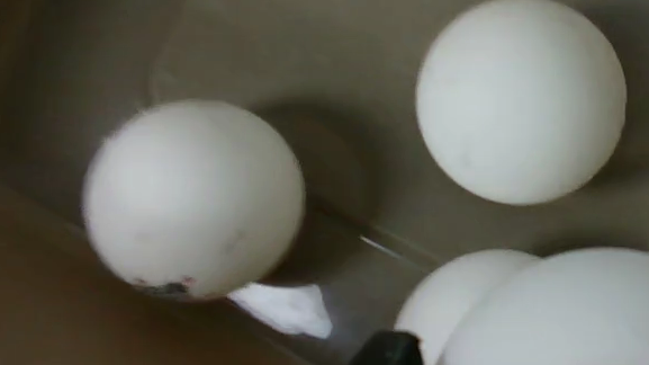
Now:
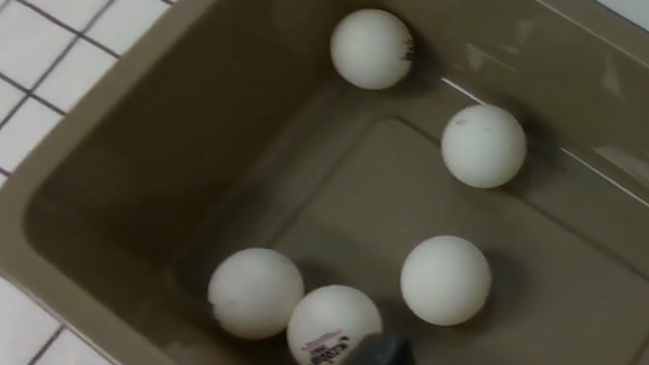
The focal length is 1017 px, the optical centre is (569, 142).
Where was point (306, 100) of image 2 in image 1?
out of view
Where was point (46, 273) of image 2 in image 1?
out of view
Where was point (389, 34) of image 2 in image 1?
out of view
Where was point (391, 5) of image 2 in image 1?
out of view
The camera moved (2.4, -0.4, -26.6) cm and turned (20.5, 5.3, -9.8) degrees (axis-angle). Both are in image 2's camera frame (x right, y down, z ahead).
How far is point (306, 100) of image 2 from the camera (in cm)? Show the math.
In image 1: out of view, so can't triangulate
Depth ≈ 52.1 cm
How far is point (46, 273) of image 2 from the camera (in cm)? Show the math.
In image 1: out of view, so can't triangulate
Depth ≈ 39.0 cm
